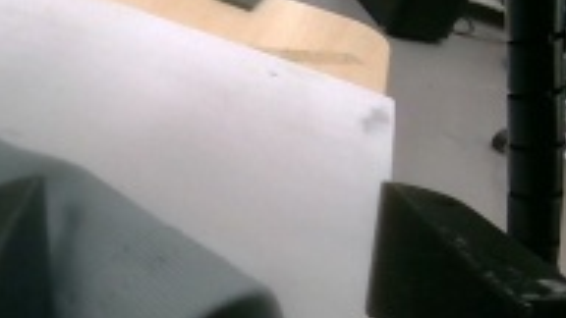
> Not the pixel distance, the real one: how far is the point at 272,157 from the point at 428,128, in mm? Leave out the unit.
1675
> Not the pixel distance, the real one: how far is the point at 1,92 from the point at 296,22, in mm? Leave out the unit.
192
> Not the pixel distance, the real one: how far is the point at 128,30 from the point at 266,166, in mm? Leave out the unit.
84
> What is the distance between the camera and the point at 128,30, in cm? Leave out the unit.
23.1
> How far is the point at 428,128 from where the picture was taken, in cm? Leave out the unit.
182.2
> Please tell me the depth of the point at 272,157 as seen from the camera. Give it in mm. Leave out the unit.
191
